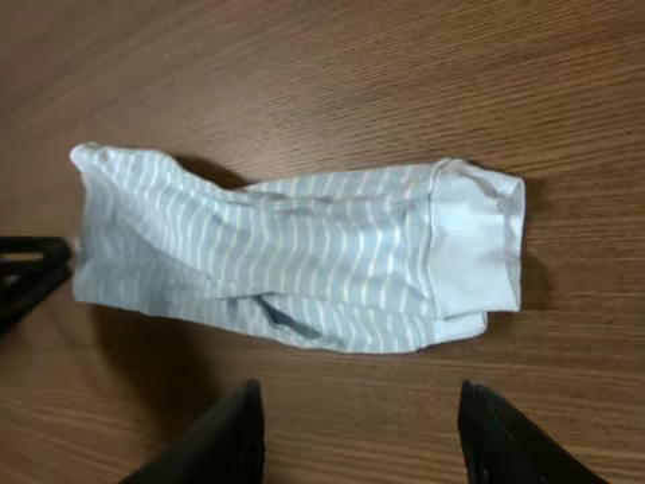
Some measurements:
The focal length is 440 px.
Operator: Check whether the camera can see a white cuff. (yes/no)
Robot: yes
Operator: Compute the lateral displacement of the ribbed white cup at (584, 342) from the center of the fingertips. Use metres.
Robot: not in view
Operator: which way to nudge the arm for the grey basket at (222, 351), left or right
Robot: grey basket not visible
